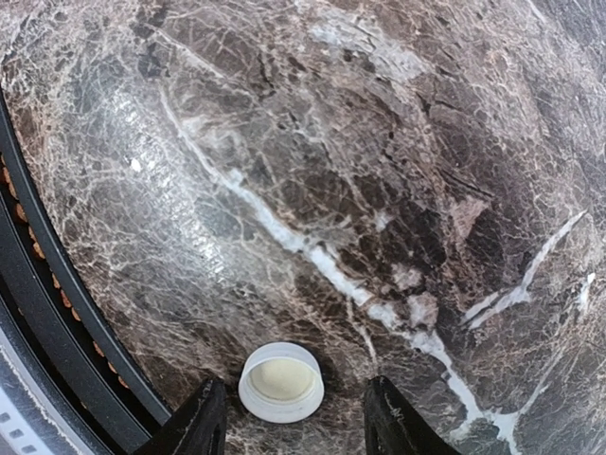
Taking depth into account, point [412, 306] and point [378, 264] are 0.019 m apart.
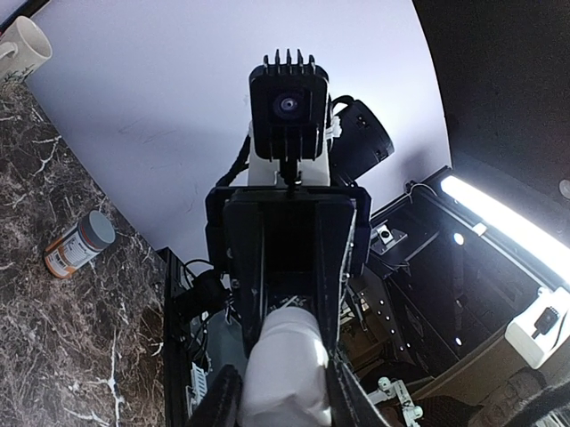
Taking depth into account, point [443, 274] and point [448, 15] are 3.525 m apart.
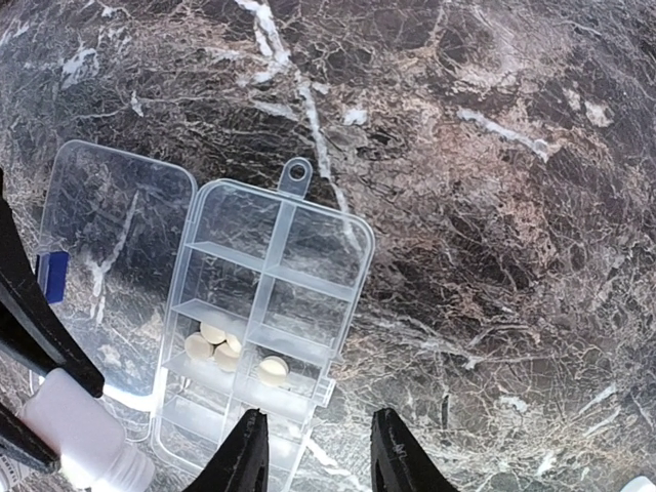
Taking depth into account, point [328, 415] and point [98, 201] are 0.145 m apart.
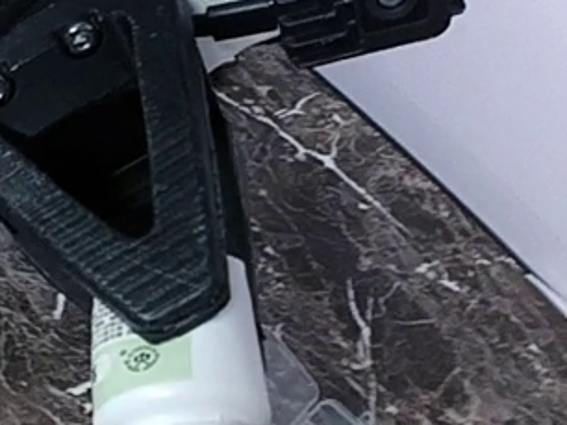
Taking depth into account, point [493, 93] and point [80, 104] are 0.522 m apart.
